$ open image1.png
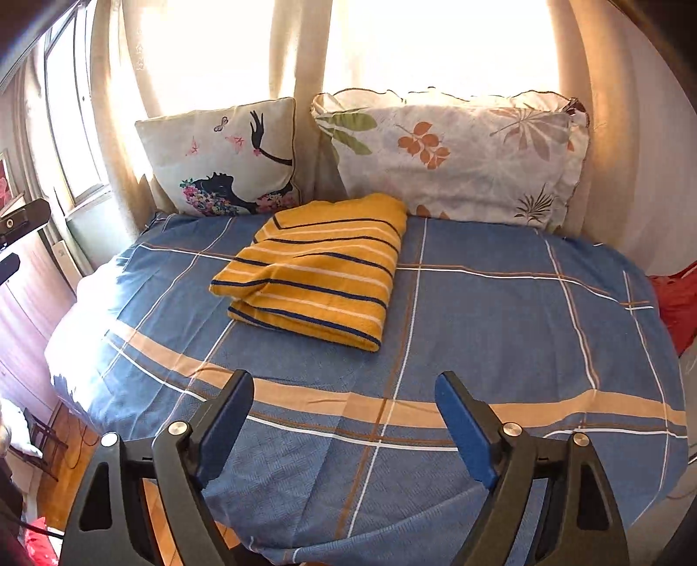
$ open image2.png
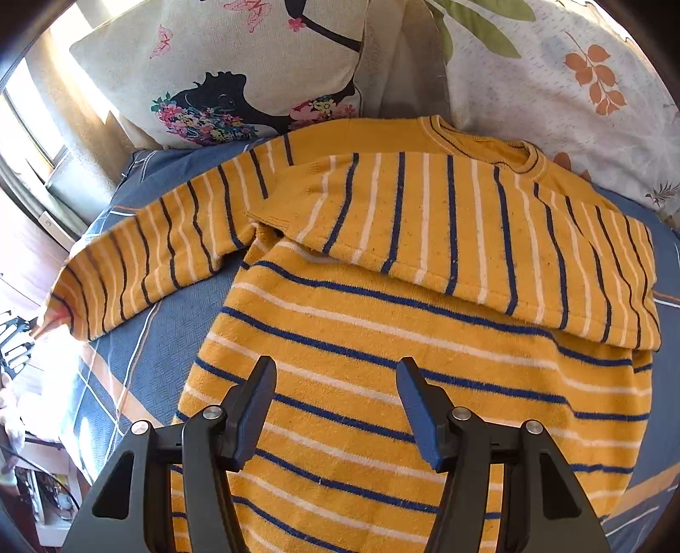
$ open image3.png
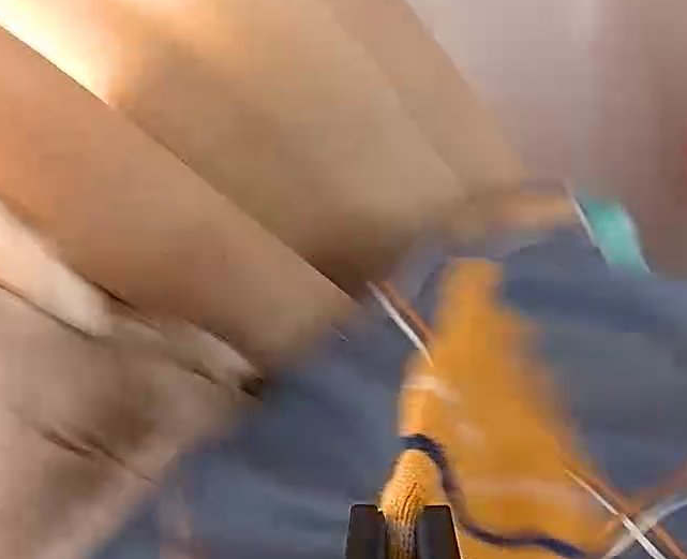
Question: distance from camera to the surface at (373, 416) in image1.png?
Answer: 21 cm.

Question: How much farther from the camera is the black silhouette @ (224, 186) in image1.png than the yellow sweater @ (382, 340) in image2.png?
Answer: 32 cm.

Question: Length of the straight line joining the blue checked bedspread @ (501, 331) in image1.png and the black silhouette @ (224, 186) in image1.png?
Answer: 53 cm.

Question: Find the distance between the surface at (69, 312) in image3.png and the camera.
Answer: 23 cm.

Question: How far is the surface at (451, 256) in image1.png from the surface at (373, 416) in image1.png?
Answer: 25 cm.

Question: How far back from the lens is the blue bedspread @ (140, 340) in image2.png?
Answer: 19 cm.

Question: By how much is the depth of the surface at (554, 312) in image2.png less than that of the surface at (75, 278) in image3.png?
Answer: 11 cm.

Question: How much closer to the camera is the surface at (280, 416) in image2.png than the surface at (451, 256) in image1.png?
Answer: 22 cm.

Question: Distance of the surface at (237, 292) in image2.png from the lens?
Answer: 17 cm.

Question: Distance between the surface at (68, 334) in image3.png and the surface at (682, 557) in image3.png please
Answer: 23 cm.

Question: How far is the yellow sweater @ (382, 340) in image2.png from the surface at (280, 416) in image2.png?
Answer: 7 cm.

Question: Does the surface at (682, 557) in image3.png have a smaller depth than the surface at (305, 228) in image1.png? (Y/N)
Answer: Y.

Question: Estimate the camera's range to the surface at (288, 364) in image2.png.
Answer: 15 cm.

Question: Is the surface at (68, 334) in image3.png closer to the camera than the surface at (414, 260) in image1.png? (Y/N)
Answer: Y.

